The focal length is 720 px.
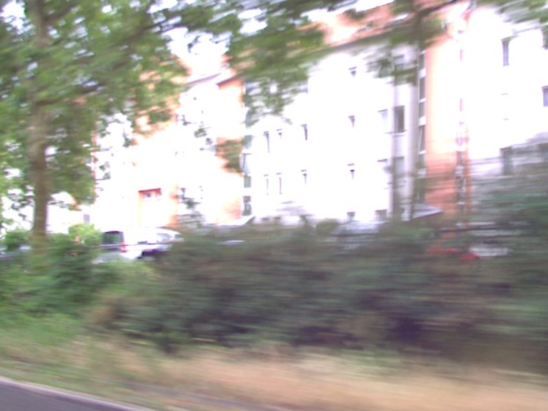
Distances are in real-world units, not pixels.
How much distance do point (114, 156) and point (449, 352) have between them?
1448 centimetres

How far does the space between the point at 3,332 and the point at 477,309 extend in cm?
706

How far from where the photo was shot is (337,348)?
23.3ft

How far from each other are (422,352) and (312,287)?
123cm

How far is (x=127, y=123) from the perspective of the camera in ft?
64.6

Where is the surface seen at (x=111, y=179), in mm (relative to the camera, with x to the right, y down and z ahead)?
(-4344, -642, 19912)

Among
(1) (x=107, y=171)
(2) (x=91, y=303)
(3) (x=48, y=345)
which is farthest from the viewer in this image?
(1) (x=107, y=171)

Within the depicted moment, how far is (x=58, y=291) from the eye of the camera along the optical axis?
11.0 meters

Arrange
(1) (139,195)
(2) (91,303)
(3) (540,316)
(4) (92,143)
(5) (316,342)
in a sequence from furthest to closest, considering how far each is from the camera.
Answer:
(1) (139,195) → (4) (92,143) → (2) (91,303) → (5) (316,342) → (3) (540,316)

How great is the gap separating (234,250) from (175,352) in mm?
1797

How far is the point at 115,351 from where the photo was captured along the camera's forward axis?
8.59m

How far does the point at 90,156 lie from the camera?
15954 mm

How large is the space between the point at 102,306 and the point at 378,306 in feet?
14.5

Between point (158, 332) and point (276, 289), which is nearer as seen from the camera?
point (276, 289)

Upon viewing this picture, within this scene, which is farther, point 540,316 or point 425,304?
point 425,304

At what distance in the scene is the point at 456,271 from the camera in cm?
634

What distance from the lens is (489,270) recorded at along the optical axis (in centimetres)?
563

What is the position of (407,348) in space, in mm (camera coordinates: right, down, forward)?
(1281, 1337, 6774)

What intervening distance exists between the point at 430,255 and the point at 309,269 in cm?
132

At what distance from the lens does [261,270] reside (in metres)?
7.48

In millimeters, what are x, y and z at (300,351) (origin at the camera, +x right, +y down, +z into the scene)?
(289, 1499, 7527)

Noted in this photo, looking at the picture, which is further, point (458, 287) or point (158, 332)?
point (158, 332)

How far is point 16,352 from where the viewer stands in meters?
10.1
